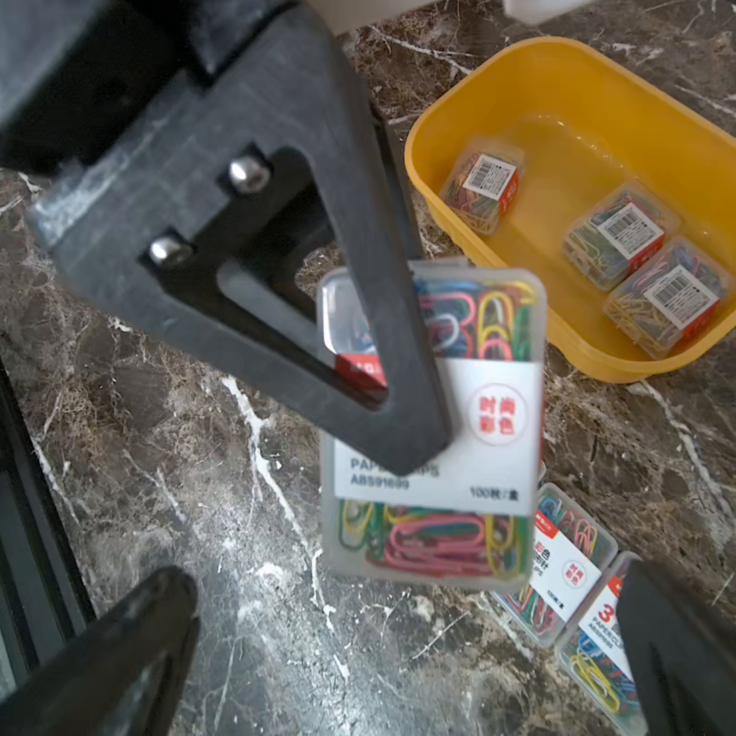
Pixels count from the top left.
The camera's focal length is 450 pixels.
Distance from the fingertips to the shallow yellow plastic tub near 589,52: 36 cm.
